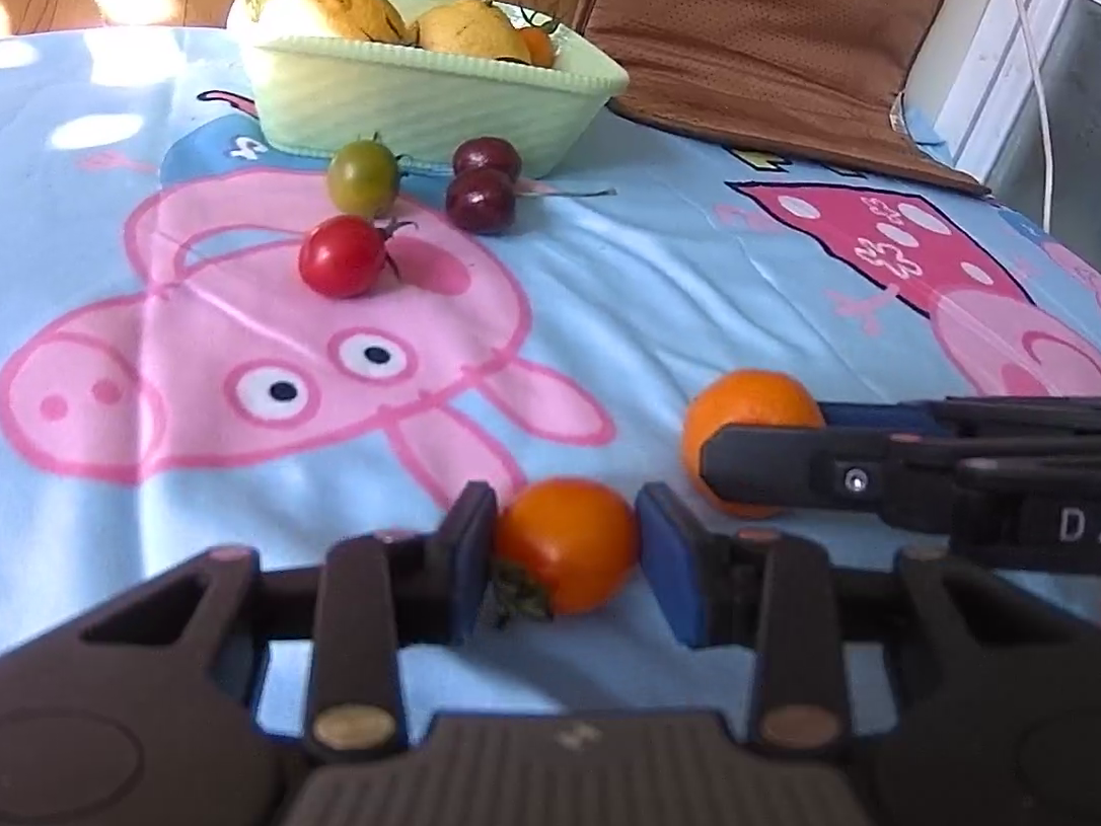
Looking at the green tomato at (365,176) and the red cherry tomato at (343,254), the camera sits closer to the red cherry tomato.
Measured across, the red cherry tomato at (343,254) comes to 1 inch.
